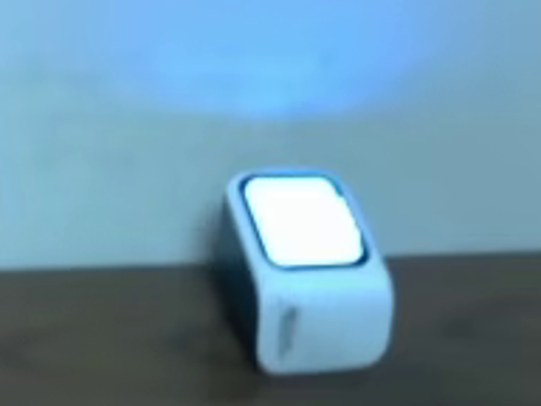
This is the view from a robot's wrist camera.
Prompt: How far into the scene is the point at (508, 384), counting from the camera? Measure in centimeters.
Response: 60.0

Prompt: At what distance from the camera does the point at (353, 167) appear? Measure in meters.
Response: 0.693

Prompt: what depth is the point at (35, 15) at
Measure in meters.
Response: 0.563

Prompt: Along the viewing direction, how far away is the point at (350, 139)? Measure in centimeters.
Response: 68.1

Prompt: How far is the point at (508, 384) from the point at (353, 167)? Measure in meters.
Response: 0.191

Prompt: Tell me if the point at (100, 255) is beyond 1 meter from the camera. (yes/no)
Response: no

